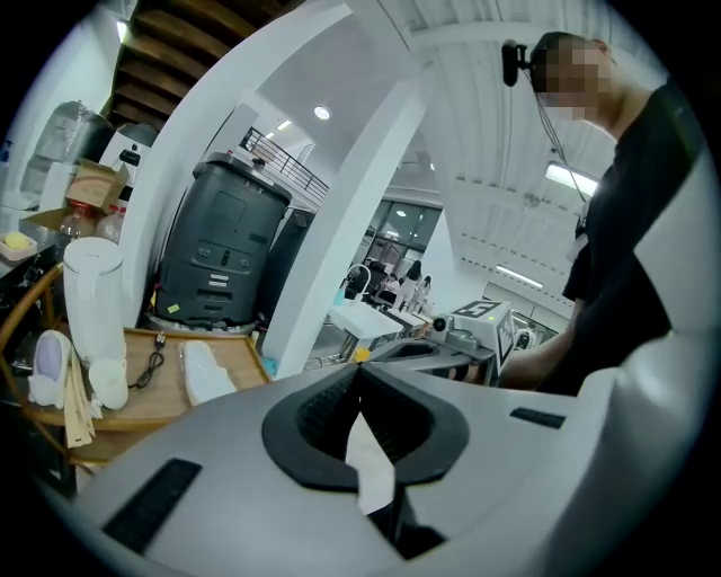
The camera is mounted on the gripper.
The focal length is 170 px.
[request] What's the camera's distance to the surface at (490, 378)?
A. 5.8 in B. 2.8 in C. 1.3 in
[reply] A
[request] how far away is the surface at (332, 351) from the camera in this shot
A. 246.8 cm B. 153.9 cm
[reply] B
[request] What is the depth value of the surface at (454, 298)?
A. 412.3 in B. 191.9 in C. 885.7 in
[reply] B
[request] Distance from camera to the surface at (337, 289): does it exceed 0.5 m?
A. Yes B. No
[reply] A
